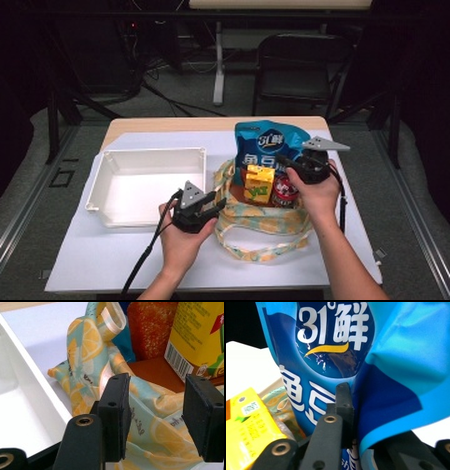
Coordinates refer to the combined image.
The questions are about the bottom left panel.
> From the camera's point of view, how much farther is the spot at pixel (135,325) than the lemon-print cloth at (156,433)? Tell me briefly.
by 2.0 in
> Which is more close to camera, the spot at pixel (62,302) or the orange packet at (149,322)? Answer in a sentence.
Pretty sure it's the orange packet at (149,322).
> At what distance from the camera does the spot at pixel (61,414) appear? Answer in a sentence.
The depth is 4.6 in.
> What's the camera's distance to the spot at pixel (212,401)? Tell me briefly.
Approximately 3.0 in.
